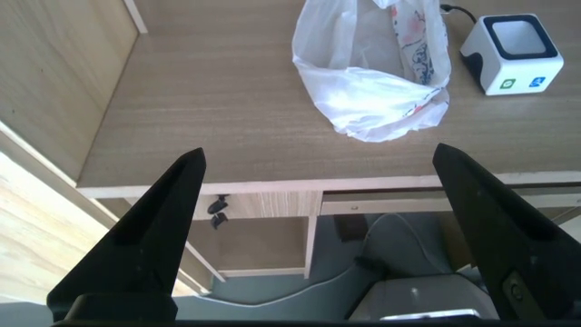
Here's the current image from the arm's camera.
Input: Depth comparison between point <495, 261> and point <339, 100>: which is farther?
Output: point <339, 100>
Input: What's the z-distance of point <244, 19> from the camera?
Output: about 0.579 m
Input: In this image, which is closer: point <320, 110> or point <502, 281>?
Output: point <502, 281>
